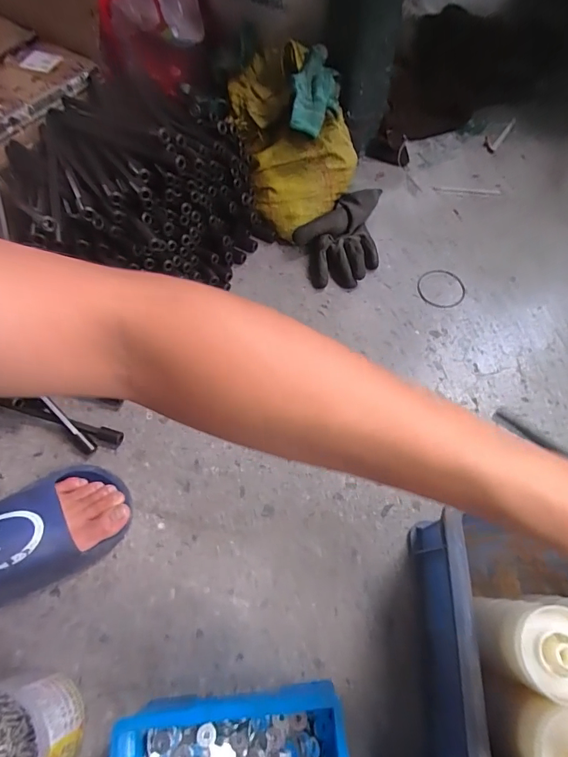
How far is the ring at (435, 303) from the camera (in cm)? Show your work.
Edges: (416, 288), (466, 288)
Real size ≈ 7.7 cm
Size in the image = 466 - 416 = 50 px
Focal length ≈ 420 px
Depth = focal length · real size / size in the image = 420 · 7.7 / 50 = 64.7 cm
